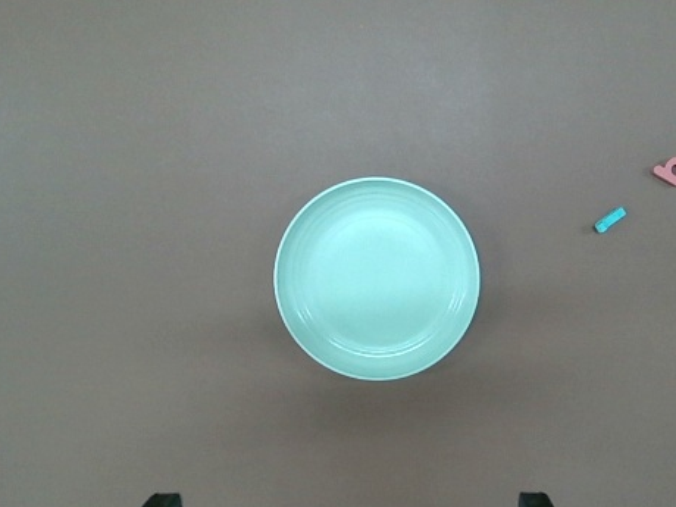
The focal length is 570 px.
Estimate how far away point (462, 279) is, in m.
0.555
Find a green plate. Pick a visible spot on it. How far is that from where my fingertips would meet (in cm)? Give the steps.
Where the fingertips would meet: pixel (352, 506), depth ≈ 16.4 cm
Green plate: pixel (375, 278), depth ≈ 56.4 cm
Forward = object depth - fingertip depth = 56.4 - 16.4 = 40.0 cm
Right of the fingertips ≈ -0.2 cm
Down from the fingertips ≈ -7.5 cm
Straight-line distance = √(forward² + right² + down²) = √(40.0² + (-0.2)² + (-7.5)²) = 40.7 cm
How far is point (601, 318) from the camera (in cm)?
57.4
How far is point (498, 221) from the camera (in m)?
0.558
